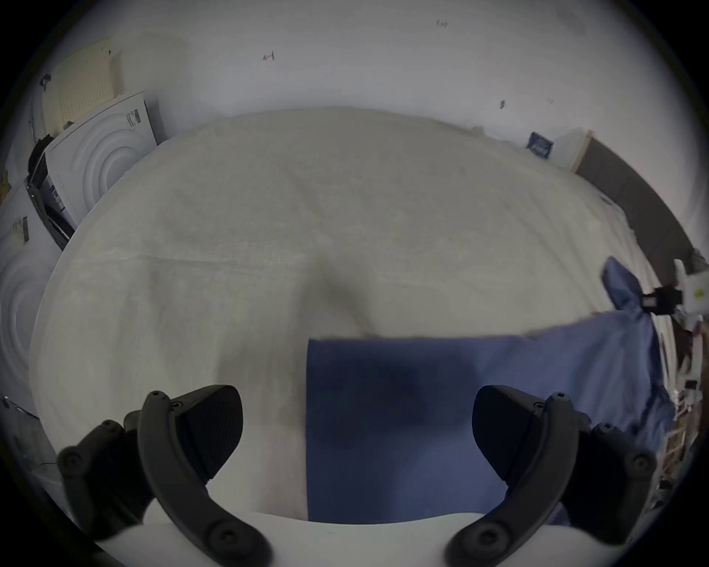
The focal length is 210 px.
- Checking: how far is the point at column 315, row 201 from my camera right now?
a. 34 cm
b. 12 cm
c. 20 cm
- c
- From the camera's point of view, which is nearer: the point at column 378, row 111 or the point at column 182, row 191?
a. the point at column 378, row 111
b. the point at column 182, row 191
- b
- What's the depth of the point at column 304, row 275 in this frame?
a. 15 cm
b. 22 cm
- a
